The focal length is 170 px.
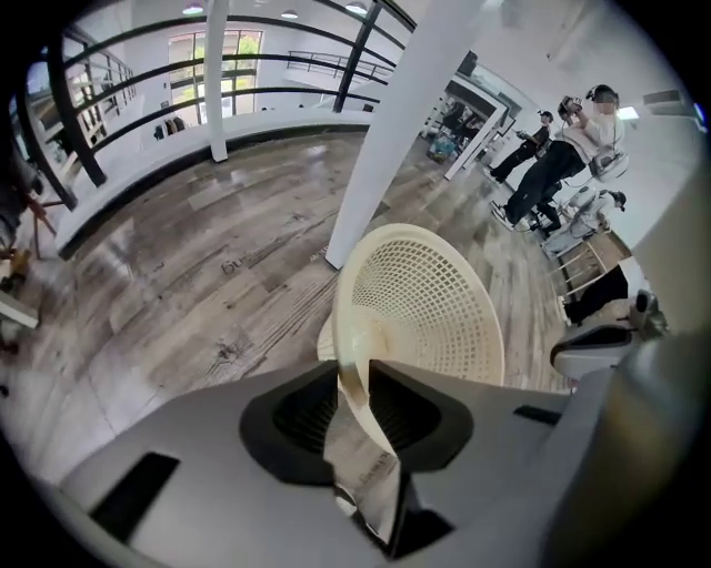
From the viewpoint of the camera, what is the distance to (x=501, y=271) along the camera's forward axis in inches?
31.24

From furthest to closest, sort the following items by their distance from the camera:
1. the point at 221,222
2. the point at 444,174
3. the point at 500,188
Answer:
the point at 500,188 → the point at 444,174 → the point at 221,222

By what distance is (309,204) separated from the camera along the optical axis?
1.721 feet

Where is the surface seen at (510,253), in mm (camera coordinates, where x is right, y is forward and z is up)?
(1155, 977, 195)

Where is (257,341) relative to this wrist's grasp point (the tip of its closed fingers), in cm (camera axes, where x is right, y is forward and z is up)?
(-21.7, 20.2, -7.8)

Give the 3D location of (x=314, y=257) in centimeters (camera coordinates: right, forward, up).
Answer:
(-11.1, 44.4, 5.9)

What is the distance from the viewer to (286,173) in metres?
0.564

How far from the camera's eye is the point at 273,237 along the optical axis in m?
0.429

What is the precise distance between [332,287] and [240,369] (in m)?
0.281

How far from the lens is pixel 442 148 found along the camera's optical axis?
1209 mm

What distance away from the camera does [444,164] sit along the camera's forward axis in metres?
1.383

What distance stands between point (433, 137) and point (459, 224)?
224.2cm

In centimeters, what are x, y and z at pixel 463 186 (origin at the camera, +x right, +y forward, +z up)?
(97.1, 123.5, 83.6)

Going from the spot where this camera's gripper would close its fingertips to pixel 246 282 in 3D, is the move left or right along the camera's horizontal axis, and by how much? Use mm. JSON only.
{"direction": "left", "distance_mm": 268}

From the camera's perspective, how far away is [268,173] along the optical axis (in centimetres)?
53.6

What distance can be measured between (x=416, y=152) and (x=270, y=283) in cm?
160.9

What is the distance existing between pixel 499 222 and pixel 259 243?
5.917ft

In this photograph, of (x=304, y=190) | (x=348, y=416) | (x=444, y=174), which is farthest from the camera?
(x=444, y=174)

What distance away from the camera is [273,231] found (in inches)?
17.21

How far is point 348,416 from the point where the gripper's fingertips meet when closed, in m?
0.313

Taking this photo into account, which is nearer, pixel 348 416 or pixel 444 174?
pixel 348 416

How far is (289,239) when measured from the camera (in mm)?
443

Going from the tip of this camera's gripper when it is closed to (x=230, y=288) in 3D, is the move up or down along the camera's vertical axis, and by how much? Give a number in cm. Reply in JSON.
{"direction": "up", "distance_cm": 3.1}

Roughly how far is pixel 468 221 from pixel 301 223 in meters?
0.981

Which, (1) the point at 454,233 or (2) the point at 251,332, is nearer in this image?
(2) the point at 251,332

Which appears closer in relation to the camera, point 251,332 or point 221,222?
point 251,332

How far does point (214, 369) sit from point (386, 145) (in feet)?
1.625
